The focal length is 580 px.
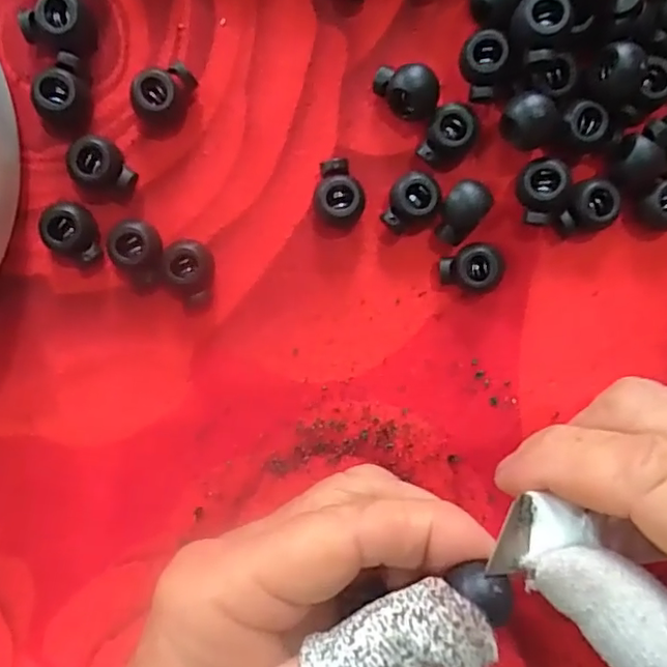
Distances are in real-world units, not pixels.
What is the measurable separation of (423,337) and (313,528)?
0.075m

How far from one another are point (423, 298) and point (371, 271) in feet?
0.063

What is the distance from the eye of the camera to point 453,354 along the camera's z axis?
19.3 cm

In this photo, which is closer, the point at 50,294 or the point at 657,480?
the point at 657,480

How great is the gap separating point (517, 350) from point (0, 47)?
0.182 m

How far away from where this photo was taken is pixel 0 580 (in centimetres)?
19.1

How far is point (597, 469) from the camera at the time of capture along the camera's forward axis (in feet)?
0.430

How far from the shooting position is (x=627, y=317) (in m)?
0.185

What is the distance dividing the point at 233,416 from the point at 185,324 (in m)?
0.033

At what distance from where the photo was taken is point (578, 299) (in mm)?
184

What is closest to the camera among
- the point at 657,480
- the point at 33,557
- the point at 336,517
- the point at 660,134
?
the point at 657,480

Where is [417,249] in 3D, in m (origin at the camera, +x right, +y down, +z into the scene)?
(0.027, -0.027, 0.188)

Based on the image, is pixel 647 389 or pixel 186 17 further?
pixel 186 17

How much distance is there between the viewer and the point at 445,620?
13.4 cm

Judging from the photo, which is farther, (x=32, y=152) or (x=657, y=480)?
(x=32, y=152)

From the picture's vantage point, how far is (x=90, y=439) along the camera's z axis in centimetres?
18.8

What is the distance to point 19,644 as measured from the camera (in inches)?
7.59

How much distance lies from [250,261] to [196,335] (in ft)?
0.095

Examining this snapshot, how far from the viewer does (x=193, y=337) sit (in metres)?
0.186

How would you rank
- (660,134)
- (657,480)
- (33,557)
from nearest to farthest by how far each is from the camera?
(657,480), (660,134), (33,557)

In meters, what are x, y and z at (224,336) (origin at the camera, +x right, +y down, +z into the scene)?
(-0.035, 0.001, 0.186)

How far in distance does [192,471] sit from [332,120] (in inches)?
4.75

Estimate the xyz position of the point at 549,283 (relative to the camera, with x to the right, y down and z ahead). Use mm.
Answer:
(68, -16, 184)
